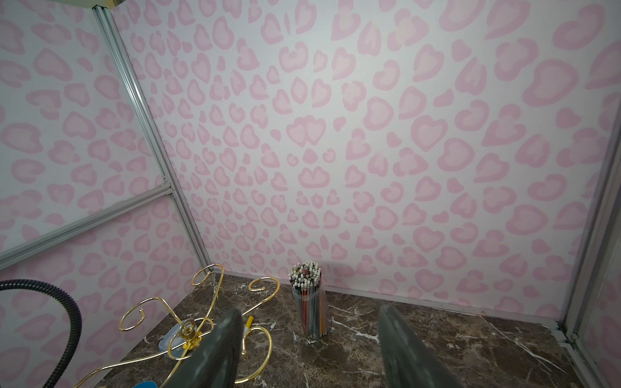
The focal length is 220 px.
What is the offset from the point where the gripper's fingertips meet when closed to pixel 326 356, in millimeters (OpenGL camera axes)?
(46, -331, -456)

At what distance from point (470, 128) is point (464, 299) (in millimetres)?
439

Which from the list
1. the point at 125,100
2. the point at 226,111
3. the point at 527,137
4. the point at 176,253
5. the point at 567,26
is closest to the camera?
the point at 567,26

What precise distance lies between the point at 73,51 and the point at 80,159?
29.8 cm

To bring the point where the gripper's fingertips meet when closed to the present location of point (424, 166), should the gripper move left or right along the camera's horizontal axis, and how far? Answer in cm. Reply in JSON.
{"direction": "right", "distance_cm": 28.1}

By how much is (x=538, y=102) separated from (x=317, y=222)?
0.560m

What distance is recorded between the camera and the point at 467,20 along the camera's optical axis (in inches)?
16.04

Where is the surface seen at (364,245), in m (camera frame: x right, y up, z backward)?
(0.173, -0.146, -0.668)

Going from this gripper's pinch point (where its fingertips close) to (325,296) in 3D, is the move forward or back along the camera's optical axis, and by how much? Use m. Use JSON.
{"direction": "forward", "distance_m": 0.493}

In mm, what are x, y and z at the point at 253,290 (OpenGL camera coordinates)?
(-201, -323, -788)

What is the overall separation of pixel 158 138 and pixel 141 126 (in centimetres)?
6.0

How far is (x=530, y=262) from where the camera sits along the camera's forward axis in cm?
51.0

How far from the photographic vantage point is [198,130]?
29.69 inches

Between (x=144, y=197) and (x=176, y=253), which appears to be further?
(x=176, y=253)

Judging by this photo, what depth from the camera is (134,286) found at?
764 mm

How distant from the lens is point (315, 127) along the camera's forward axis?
1.958 ft

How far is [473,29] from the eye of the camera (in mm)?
408

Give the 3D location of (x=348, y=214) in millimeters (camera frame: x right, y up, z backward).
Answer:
(118, -54, -652)

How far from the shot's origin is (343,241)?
2.267 ft

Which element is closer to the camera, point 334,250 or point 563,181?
point 563,181

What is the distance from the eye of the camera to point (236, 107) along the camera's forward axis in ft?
2.192

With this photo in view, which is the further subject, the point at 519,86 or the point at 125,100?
the point at 125,100

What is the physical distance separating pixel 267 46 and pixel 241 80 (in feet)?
0.393

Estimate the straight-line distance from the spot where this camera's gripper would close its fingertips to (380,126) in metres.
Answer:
0.516

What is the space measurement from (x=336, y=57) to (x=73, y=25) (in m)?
0.789

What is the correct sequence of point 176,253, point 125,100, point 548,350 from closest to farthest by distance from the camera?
point 548,350 < point 125,100 < point 176,253

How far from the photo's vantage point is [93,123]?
0.677 metres
